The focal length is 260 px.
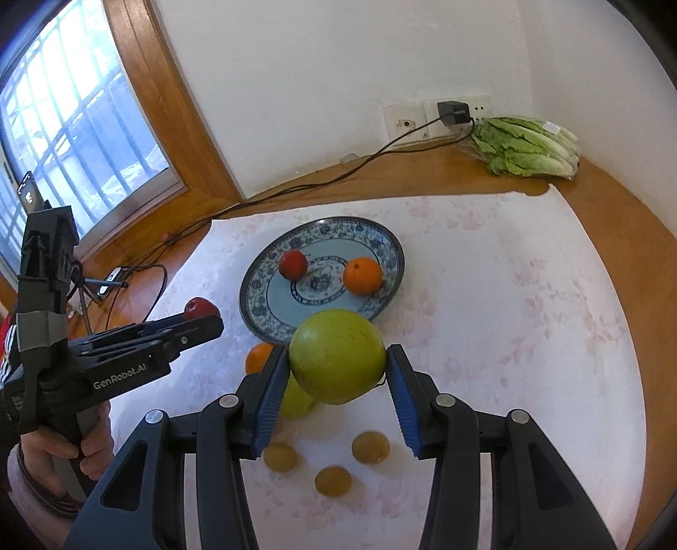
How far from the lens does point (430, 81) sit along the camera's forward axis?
1.269ft

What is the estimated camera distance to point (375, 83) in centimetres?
39.0

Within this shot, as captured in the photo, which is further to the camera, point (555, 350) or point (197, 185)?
point (197, 185)

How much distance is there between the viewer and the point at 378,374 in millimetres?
107

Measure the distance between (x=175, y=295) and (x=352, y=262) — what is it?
11.10 inches

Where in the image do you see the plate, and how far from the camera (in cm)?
(262,309), 26.3 cm

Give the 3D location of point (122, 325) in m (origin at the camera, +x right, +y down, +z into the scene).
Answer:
(-0.401, 0.075, 0.355)

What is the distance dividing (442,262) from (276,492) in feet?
0.833

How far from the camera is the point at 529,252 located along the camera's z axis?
21.8 cm

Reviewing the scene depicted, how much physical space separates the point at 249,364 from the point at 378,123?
488 mm

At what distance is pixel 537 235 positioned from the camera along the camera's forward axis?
8.96 inches

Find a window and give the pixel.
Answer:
[64,138]

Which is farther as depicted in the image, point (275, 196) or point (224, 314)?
point (275, 196)

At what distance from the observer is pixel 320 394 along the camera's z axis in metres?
0.109

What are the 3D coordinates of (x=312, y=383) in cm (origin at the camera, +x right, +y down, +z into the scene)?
(-1.2, 4.2, 10.6)

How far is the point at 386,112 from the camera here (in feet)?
1.415

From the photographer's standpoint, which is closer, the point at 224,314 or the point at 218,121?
the point at 224,314

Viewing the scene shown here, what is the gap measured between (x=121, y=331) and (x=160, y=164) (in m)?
0.724

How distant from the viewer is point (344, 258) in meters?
0.284

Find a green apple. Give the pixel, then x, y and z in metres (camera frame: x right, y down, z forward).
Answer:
(337,355), at (-0.001, 0.029, 0.103)
